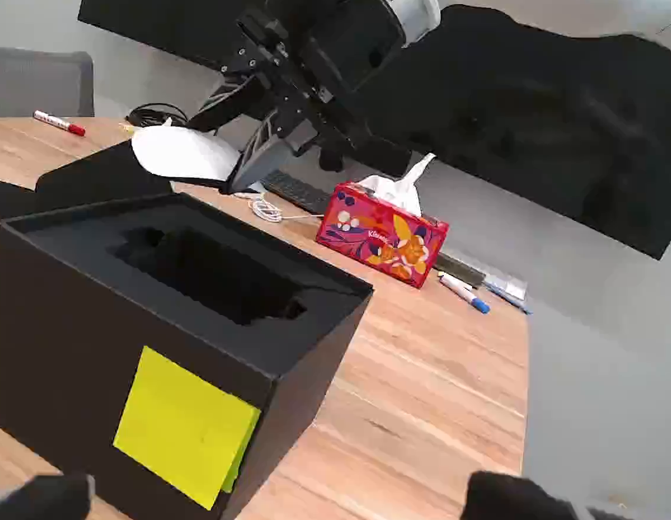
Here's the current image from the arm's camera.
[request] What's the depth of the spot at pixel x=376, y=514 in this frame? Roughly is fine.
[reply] The spot at pixel x=376, y=514 sits about 0.46 m away.
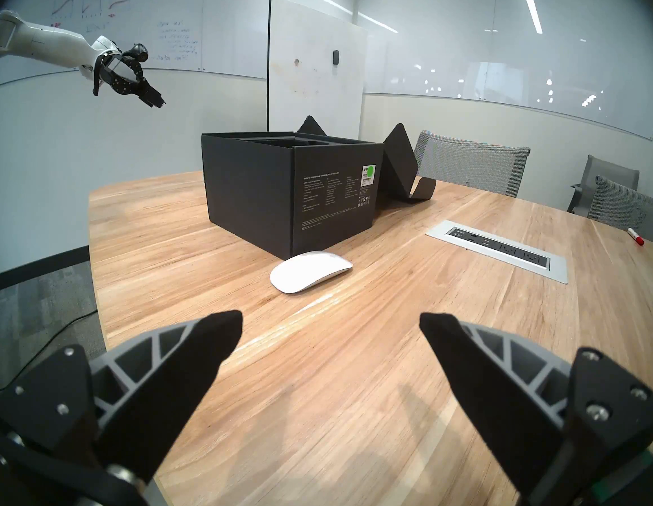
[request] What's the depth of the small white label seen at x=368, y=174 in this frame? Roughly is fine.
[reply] The small white label seen at x=368, y=174 sits about 0.44 m away.
